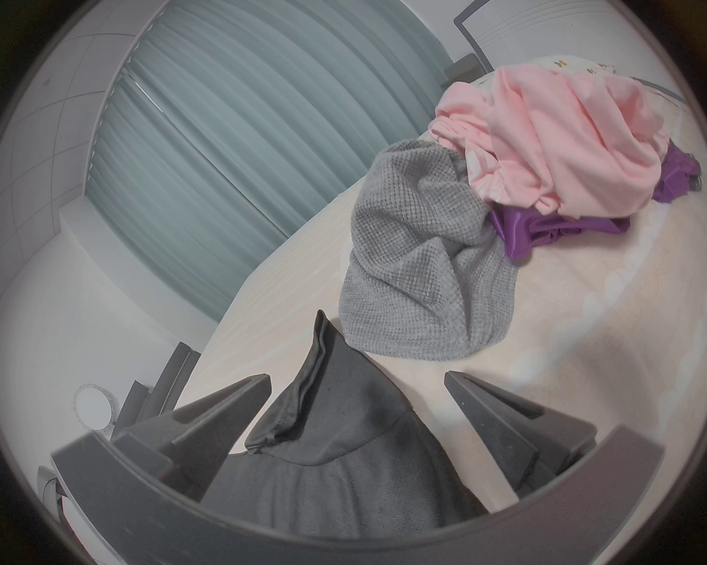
Find the depth of pixel (357, 308).
6.4 inches
Distance of pixel (447, 209) from the lens?
4.4 inches
Which is further off, pixel (432, 389) or pixel (266, 163)?
Pixel (266, 163)
From the camera's viewpoint, is pixel (201, 218) closer in than pixel (196, 299)? Return a boolean.
True
